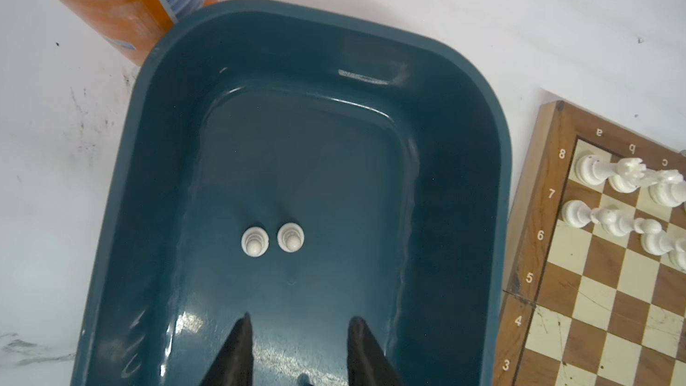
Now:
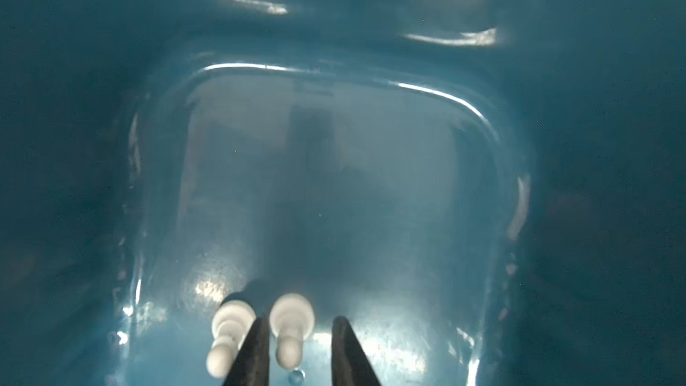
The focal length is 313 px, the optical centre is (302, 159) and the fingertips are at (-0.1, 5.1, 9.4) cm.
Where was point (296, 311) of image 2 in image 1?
[294, 233]
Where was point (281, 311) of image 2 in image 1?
[286, 230]
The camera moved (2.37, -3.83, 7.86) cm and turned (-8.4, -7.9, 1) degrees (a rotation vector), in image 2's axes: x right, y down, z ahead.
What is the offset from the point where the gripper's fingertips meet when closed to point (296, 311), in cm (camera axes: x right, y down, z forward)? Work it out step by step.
In image 1: (294, 233)
Lens distortion: small
With the camera's turn undone = (294, 233) rotated by (8.4, 7.9, -1) degrees = (338, 186)
Shift in y = 186 - 311 = -125 px
Pixels from centre = 186 - 159 = 27 px
Depth = (focal length * move down - pixels from centre * move ahead) / shift = (313 * (-3.83) - 27 * 7.86) / (-125) = (-1198.79 - 212.22) / (-125) = -1411.01 / (-125) = 11.3 cm
Right of the camera ~ -0.2 cm
Down from the camera ~ 5.2 cm
Offset = (right, down, depth) - fingertips = (-0.2, 5.2, 11.3) - (-0.1, 5.1, 9.4) = (-0.1, 0.1, 1.9) cm
Would closing now pinch that exact spot? no
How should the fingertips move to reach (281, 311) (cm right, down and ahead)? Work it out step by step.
In image 1: (286, 230)
Lens distortion: small
With the camera's turn undone = (286, 230) rotated by (8.4, 7.9, -1) degrees = (330, 183)
Shift in y = 183 - 311 = -128 px
Pixels from centre = 183 - 159 = 24 px
Depth = (focal length * move down - pixels from centre * move ahead) / shift = (313 * (-3.83) - 24 * 7.86) / (-128) = (-1198.79 - 188.64) / (-128) = -1387.43 / (-128) = 10.8 cm
Right of the camera ~ -0.7 cm
Down from the camera ~ 5.0 cm
Offset = (right, down, depth) - fingertips = (-0.7, 5.0, 10.8) - (-0.1, 5.1, 9.4) = (-0.6, -0.1, 1.4) cm
Would closing now pinch that exact spot? maybe
